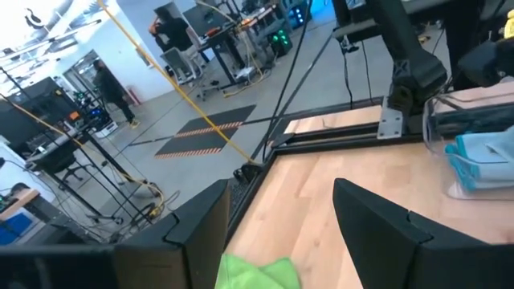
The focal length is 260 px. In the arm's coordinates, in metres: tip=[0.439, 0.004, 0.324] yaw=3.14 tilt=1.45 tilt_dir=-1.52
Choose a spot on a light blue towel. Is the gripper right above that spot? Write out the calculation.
Light blue towel: at (495, 168)
Where the gripper would land: below the picture
Error right in the picture ≈ 0.252 m
Error up in the picture ≈ 0.234 m
Picture right, in the arm's axes = (cos(yaw), sin(yaw)) = (cos(3.14), sin(3.14)) = (-1.000, 0.002)
Picture up, in the arm's axes = (-sin(yaw), cos(yaw)) = (-0.002, -1.000)
Move = error right · picture right + error up · picture up = 0.252 · (-1.000, 0.002) + 0.234 · (-0.002, -1.000) = (-0.252, -0.233) m
Goal = tip + move = (0.439, 0.004) + (-0.252, -0.233) = (0.187, -0.229) m
Distance to move = √((-0.252)² + (-0.233)²) = 0.343 m
Lined up (within 0.02 m)? 0.343 ≥ 0.02, so no
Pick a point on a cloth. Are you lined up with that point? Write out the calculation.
Cloth: at (242, 276)
Where the gripper would land: below the picture
Error right in the picture ≈ -0.177 m
Error up in the picture ≈ 0.205 m
Picture right, in the arm's axes = (cos(yaw), sin(yaw)) = (cos(3.14), sin(3.14)) = (-1.000, 0.002)
Picture up, in the arm's axes = (-sin(yaw), cos(yaw)) = (-0.002, -1.000)
Move = error right · picture right + error up · picture up = -0.177 · (-1.000, 0.002) + 0.205 · (-0.002, -1.000) = (0.177, -0.205) m
Goal = tip + move = (0.439, 0.004) + (0.177, -0.205) = (0.616, -0.201) m
Distance to move = √(0.177² + (-0.205)²) = 0.271 m
Lined up (within 0.02 m)? 0.271 ≥ 0.02, so no
